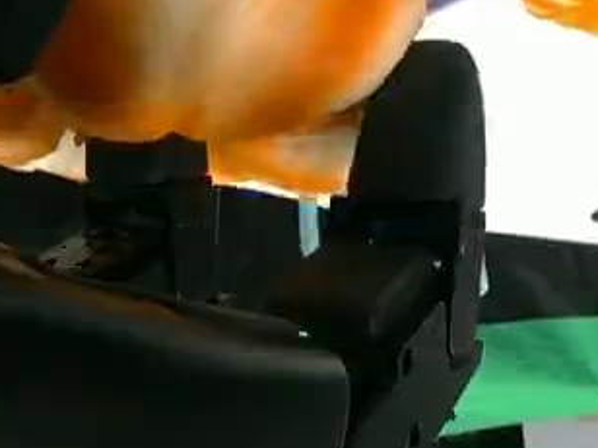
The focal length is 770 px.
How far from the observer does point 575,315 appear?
36.03 inches

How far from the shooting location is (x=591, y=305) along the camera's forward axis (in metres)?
0.925

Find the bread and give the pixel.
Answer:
(206, 12)

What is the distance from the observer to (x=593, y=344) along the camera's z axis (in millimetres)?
916

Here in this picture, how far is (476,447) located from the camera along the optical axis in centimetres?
413.2

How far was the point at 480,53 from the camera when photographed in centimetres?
35.6

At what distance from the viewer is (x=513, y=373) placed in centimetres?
88.6

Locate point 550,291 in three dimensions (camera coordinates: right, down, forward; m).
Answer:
(0.304, 0.082, 0.905)

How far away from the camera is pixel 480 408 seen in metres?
1.017

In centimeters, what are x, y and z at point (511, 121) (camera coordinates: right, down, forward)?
(12.2, -5.9, 42.7)

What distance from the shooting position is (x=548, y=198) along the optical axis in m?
0.551

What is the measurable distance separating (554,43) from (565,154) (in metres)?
0.142
